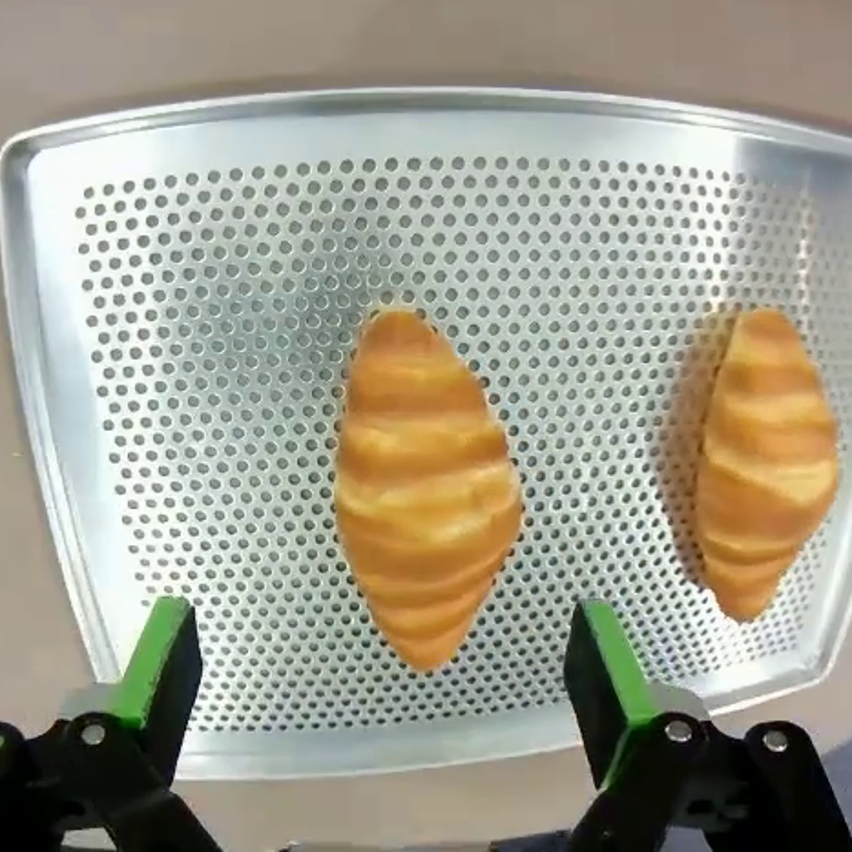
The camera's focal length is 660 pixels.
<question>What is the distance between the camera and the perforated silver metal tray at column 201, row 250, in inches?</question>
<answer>Around 9.1 inches.</answer>
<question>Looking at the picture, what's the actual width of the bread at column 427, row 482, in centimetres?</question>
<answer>Roughly 6.4 centimetres.</answer>
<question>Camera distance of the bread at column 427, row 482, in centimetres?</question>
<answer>It's roughly 21.8 centimetres from the lens.</answer>
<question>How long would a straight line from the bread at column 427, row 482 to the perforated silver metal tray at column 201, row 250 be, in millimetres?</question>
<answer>118 millimetres</answer>
